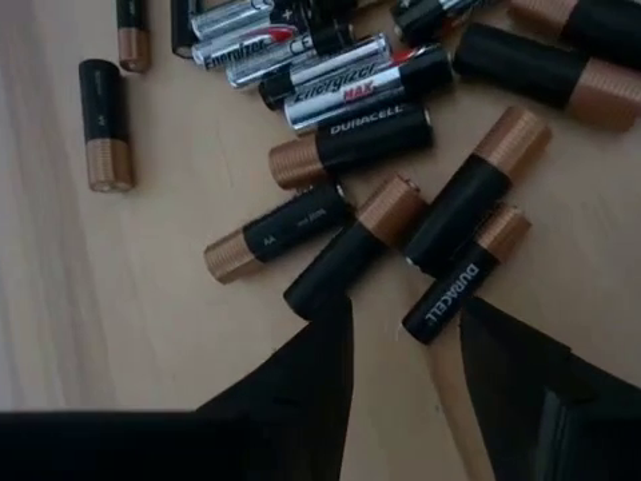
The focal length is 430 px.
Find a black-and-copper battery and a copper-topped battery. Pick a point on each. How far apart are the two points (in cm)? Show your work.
Black-and-copper battery: at (317, 211), depth ≈ 12.7 cm
Copper-topped battery: at (103, 88), depth ≈ 15.8 cm
Difference in the image plane ≈ 9.5 cm
Depth difference = 15.8 - 12.7 = 3.1 cm
Distance = √(difference in the image plane² + depth difference²) = √(9.5² + 3.1²) = 10.0 cm
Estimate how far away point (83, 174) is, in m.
0.17
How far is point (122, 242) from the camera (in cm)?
16.0
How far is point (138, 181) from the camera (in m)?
0.16
